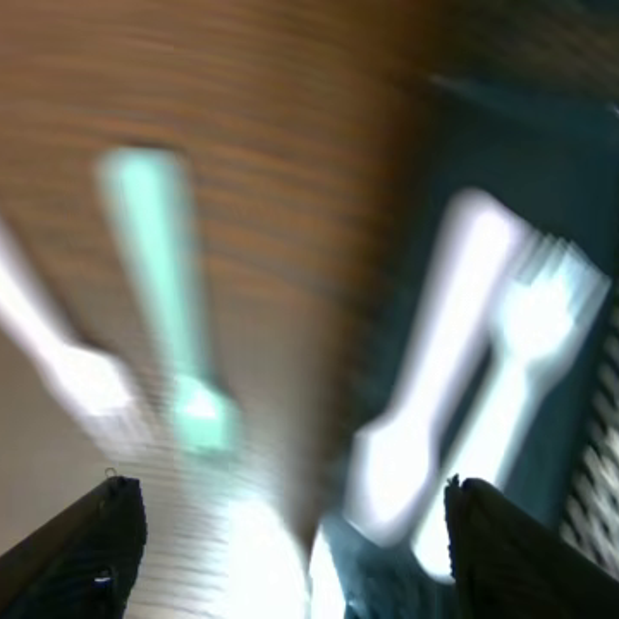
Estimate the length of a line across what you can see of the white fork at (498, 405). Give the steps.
True size ≈ 16.7 cm
Opposite edges: (420, 562), (576, 250)
Apparent size = sqrt((576 - 420)^2 + (562 - 250)^2) = 349 px
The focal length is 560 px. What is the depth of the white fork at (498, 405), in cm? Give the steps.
Depth = focal length * true size / apparent size = 560 * 16.7 / 349 = 26.8 cm
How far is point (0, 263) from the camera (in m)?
0.243
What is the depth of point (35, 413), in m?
0.256
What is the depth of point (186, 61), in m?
0.234
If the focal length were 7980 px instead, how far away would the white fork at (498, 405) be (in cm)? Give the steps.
Depth = focal length * true size / apparent size = 7980 * 16.7 / 349 = 381.9 cm
